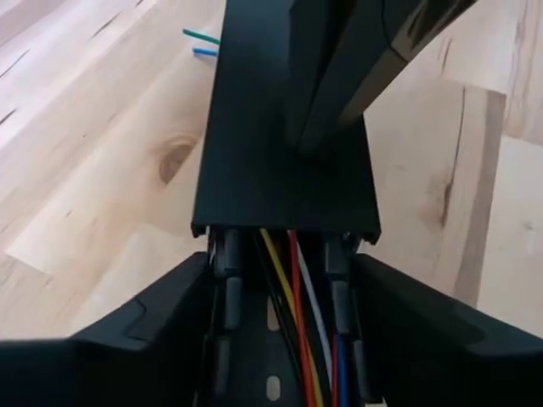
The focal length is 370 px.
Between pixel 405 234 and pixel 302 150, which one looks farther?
pixel 405 234

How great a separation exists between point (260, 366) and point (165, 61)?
175 millimetres

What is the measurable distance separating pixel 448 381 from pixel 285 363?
4.5 centimetres

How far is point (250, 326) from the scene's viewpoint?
3.92 inches

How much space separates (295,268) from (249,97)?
0.05 metres

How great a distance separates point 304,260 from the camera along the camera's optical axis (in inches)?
4.18

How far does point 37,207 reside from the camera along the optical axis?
0.15 metres

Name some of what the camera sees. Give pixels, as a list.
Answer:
- cables (298, 297)

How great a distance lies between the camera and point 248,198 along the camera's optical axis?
9.6cm

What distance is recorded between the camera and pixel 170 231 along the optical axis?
14.7 cm

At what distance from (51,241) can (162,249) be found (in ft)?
0.15

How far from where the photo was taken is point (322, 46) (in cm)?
8.7

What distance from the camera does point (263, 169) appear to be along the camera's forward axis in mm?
101

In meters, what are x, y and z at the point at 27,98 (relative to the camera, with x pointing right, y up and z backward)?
(-0.130, 0.056, -0.186)

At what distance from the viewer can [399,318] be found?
77 millimetres

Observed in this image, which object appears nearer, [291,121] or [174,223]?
[291,121]

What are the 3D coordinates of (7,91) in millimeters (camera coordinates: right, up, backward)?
(-143, 61, -189)

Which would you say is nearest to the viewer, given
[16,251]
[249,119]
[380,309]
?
[380,309]
